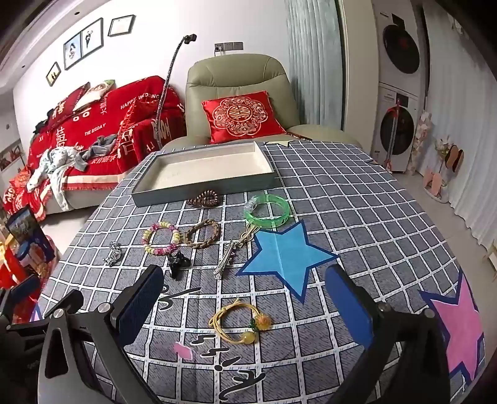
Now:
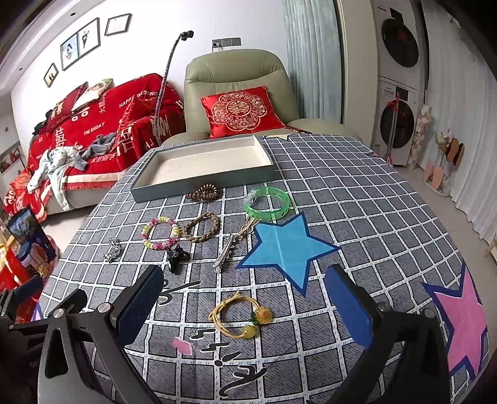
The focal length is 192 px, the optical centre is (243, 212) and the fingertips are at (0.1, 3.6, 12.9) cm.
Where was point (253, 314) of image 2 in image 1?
[252, 320]
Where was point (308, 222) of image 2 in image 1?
[307, 230]
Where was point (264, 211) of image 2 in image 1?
[264, 219]
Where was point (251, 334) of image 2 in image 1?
[250, 340]
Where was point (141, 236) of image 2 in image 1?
[141, 241]
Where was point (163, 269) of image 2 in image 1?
[163, 273]
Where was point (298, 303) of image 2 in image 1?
[297, 310]
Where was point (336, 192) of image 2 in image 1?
[336, 200]
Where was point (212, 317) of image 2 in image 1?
[213, 323]
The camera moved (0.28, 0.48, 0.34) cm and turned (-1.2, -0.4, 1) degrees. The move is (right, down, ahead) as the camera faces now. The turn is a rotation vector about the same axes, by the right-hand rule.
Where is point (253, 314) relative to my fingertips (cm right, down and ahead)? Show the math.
Same point in image 1: (252, 320)
Lens distortion: too large to triangulate
Estimated depth ~ 16.7 cm
Right of the camera ~ 1.0 cm
Down from the camera ~ 9.9 cm
Offset = (right, down, depth) - fingertips = (1.0, 9.9, 16.7) - (0.1, 3.6, 12.9) = (0.9, 6.3, 3.8) cm
Would closing now pinch that exact spot? no
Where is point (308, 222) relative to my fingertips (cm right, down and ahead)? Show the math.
Same point in image 1: (307, 230)
Lens distortion: small
With the camera's turn undone = (307, 230) rotated by (1.2, 0.4, -1) degrees = (309, 225)
Disparity in y = 225 - 222 = 3 px, too small to triangulate
Estimated depth ~ 27.2 cm
Right of the camera ~ 9.6 cm
Down from the camera ~ 1.6 cm
Offset = (right, down, depth) - fingertips = (9.6, 1.6, 27.2) - (0.1, 3.6, 12.9) = (9.5, -2.0, 14.3) cm
Would closing now pinch that exact spot? no
